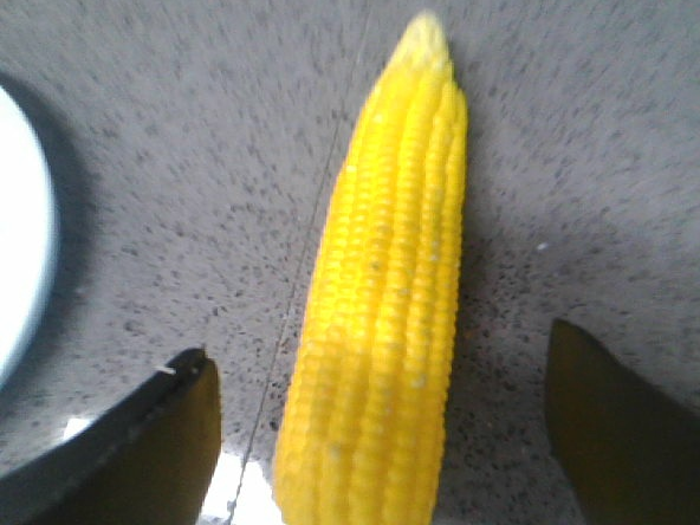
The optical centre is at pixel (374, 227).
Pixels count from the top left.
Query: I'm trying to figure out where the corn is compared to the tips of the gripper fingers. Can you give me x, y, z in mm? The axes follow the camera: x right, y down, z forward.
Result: [-7, 25, 43]
